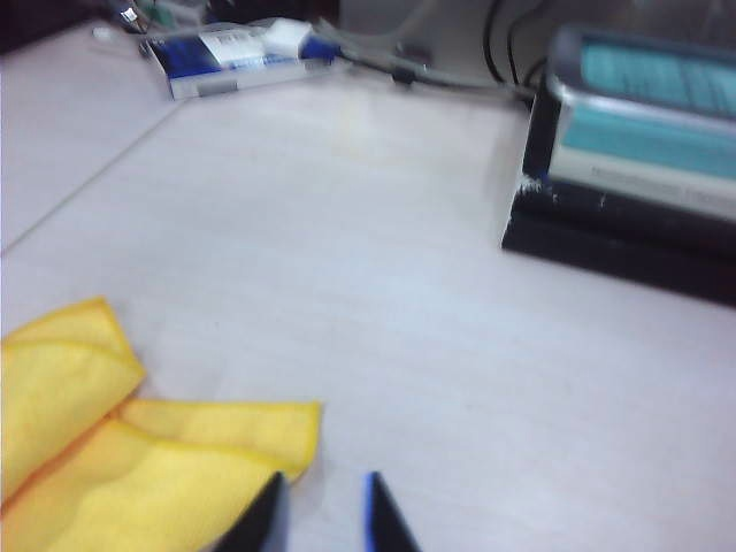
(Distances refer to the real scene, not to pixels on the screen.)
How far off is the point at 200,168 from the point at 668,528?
405 millimetres

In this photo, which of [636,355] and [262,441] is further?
[636,355]

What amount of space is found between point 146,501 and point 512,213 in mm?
288

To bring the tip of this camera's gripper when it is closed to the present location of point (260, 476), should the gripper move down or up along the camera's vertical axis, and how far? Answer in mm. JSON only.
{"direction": "down", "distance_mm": 55}

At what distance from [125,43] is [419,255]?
1.521 feet

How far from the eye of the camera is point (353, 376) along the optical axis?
0.999ft

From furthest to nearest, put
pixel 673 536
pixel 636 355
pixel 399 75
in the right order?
pixel 399 75, pixel 636 355, pixel 673 536

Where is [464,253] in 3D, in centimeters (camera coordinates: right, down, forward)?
(6.7, -1.5, 38.9)

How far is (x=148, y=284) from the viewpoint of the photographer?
1.125ft

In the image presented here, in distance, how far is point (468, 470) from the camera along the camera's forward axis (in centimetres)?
26.9

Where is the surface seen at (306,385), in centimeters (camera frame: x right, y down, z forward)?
(-3.9, 6.3, 29.7)

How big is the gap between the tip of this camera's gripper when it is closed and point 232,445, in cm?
18.3

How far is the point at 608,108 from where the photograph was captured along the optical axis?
35.4 centimetres

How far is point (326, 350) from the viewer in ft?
1.036

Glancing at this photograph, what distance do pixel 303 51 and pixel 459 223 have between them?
0.274m

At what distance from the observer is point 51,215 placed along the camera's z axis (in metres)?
0.384

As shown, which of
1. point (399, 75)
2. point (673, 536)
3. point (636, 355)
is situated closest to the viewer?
point (673, 536)

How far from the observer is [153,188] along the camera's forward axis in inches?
16.41

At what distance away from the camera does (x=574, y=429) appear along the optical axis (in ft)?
0.955

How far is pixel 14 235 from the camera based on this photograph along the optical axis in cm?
36.7

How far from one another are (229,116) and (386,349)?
12.13 inches

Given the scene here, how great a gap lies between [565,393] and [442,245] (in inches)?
5.51

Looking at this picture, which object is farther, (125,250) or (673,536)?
(125,250)

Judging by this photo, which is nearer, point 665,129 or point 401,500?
point 401,500

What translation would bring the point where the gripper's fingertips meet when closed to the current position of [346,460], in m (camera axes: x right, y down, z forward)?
(-0.005, 0.058, 0.172)

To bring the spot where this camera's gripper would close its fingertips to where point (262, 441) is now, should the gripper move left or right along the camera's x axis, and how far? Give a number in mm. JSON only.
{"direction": "left", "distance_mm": 48}

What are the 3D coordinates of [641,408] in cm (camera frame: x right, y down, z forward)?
(15.4, 7.8, 30.4)
